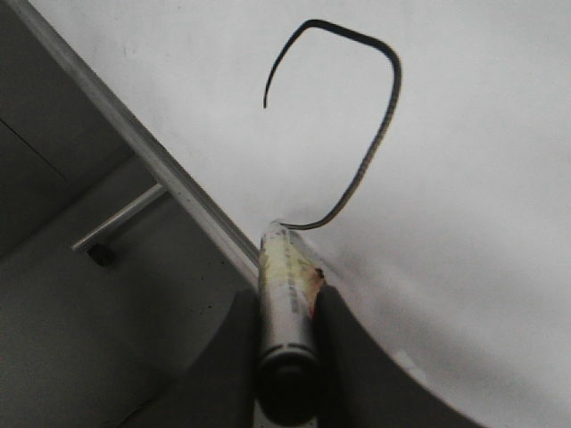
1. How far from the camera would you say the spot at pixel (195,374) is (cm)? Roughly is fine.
The depth is 8 cm.
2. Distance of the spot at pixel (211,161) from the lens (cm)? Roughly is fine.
24 cm or so.
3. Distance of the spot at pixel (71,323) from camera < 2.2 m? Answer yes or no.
Yes
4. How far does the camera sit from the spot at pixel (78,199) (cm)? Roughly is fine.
About 128 cm from the camera.
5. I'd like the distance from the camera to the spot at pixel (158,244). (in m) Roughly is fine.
About 1.22 m from the camera.
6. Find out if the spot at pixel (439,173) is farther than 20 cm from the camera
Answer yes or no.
No
